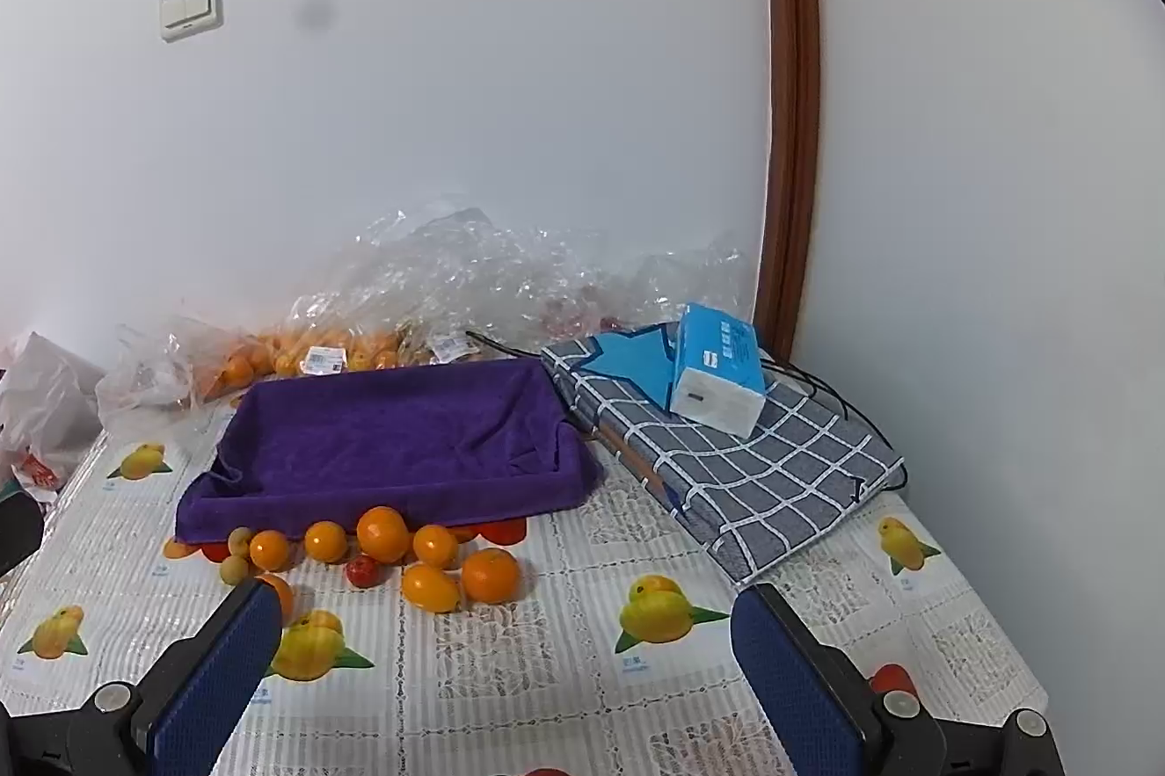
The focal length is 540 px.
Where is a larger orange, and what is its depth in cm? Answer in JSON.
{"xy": [382, 533], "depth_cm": 38.5}
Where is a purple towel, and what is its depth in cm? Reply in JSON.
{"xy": [450, 446], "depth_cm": 51.6}
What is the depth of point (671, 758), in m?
0.263
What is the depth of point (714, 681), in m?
0.303
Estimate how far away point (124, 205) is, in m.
0.572
